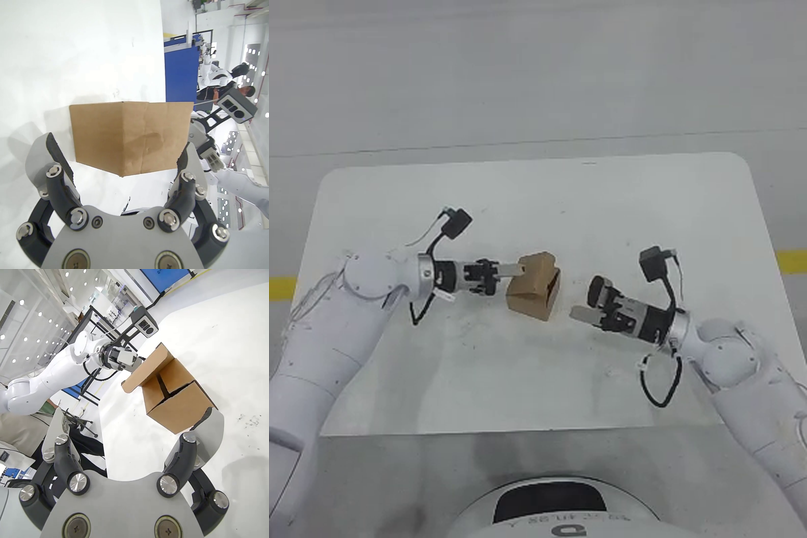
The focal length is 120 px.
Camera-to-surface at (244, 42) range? Around 506 centimetres.
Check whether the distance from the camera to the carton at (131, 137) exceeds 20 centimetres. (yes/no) No.
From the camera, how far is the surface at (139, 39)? Around 31 centimetres.
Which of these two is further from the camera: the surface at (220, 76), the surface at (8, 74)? The surface at (220, 76).
